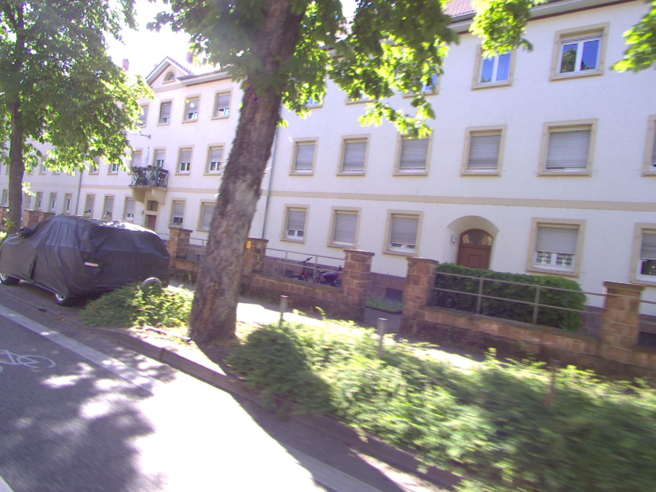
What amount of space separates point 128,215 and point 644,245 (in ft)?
91.2

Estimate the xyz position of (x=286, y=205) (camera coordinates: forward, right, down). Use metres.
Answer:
(19.09, -1.91, -1.82)

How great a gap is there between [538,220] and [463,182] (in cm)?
286

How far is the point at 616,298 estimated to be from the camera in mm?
6588

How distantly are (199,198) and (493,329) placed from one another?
1899 centimetres

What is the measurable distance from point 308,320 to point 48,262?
17.1ft

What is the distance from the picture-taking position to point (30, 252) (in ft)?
27.9

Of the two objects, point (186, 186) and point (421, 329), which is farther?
point (186, 186)

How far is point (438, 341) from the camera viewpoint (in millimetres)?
8130

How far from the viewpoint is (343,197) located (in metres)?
17.3

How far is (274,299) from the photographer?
35.6ft

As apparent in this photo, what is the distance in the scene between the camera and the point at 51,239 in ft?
27.2

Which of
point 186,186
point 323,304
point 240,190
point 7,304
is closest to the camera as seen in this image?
point 240,190

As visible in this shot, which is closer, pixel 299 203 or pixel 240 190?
pixel 240 190

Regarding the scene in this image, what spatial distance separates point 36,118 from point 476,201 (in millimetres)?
13763

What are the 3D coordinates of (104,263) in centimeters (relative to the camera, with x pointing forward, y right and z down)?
(750, -405, 30)

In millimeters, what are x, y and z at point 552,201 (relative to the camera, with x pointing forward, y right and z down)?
(12600, 7115, -1347)

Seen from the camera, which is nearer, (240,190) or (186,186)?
(240,190)

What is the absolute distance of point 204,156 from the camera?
23.0 m

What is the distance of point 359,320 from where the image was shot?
9.45 meters

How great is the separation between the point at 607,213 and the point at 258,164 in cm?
1094

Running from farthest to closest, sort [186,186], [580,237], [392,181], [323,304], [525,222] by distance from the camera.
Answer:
1. [186,186]
2. [392,181]
3. [525,222]
4. [580,237]
5. [323,304]

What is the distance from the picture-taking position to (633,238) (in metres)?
11.3
